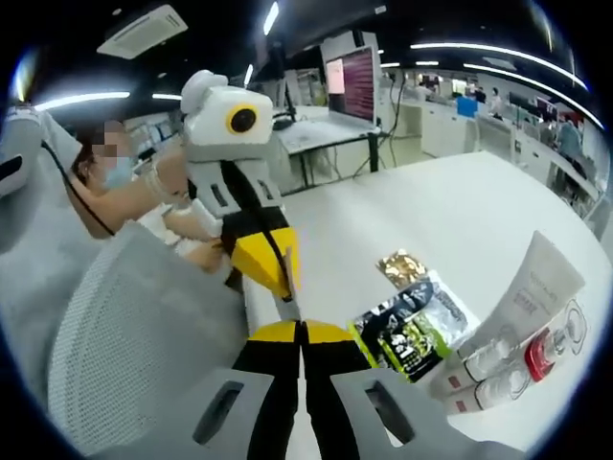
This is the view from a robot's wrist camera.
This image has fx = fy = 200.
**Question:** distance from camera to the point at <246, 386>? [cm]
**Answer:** Approx. 4.9 cm

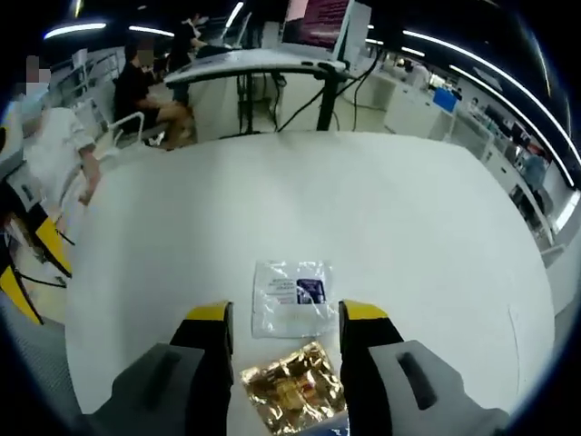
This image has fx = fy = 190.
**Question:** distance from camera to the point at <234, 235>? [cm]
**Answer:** Approx. 17.2 cm

